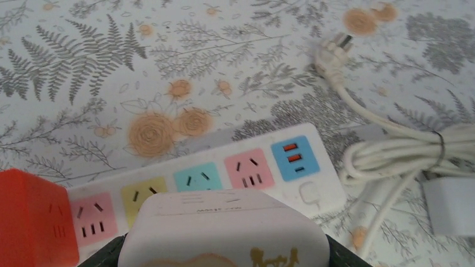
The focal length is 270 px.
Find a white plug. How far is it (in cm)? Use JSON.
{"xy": [331, 54], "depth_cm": 27.5}
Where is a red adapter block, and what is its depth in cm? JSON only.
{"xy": [12, 238], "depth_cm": 13.8}
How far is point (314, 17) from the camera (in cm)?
32.3
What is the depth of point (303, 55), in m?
0.303
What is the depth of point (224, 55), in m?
0.293
